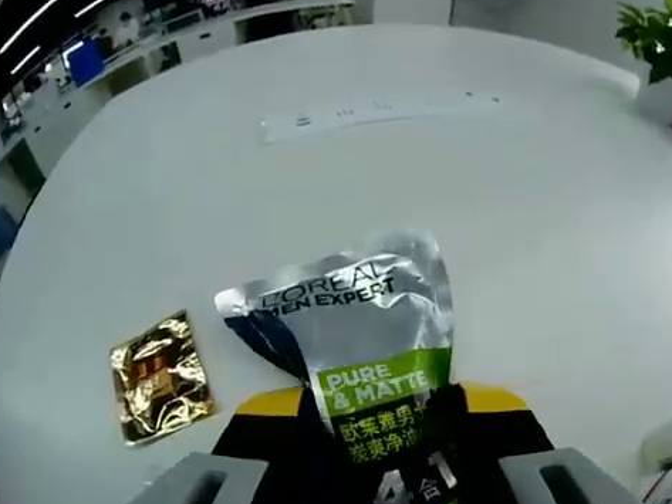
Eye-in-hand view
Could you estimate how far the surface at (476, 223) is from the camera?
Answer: 17.4 centimetres
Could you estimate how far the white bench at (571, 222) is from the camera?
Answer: 16.8 centimetres
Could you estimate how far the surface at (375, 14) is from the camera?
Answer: 177.4 centimetres
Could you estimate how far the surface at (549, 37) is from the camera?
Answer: 144.9 centimetres
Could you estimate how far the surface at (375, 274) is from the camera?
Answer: 12.0 centimetres
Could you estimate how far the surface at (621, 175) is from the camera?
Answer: 20.1 centimetres
